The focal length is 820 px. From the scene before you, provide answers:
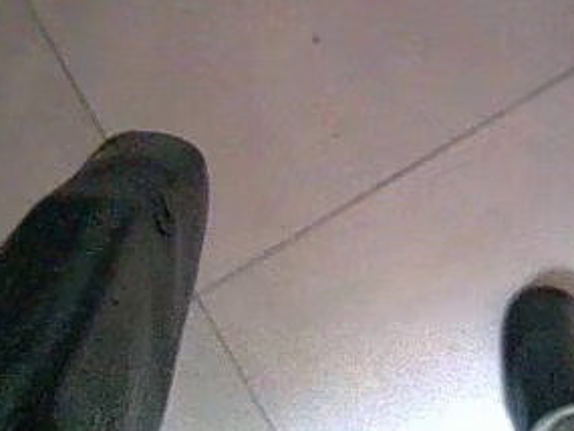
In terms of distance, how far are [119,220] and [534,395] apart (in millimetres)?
540

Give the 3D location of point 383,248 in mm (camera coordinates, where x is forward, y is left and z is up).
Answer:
(621, -73, -25)

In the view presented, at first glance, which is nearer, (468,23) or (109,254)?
(109,254)

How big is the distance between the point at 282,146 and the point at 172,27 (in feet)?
0.418

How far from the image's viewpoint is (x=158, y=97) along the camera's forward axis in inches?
25.29

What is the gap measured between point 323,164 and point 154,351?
543 millimetres

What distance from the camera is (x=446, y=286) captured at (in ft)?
2.021

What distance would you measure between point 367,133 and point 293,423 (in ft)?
0.740

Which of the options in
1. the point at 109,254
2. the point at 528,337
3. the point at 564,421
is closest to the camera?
the point at 109,254

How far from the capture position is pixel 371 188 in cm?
61.9

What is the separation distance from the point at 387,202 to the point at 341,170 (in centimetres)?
4.3

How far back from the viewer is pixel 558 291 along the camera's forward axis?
1.975 ft

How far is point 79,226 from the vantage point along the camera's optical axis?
76 millimetres

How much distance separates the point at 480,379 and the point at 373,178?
0.170 metres

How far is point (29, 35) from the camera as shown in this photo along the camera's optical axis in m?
0.655

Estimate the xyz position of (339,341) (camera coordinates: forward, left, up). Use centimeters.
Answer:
(63.1, -4.0, -9.4)

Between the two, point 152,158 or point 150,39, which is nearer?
point 152,158

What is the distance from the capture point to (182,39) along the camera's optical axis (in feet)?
2.091

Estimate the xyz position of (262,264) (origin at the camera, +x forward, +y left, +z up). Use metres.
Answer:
(0.636, 0.017, -0.037)

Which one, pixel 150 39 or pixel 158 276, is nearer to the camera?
pixel 158 276

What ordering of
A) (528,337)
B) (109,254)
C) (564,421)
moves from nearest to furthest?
(109,254) < (564,421) < (528,337)

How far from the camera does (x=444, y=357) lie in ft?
2.032

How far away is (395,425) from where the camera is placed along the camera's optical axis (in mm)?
628
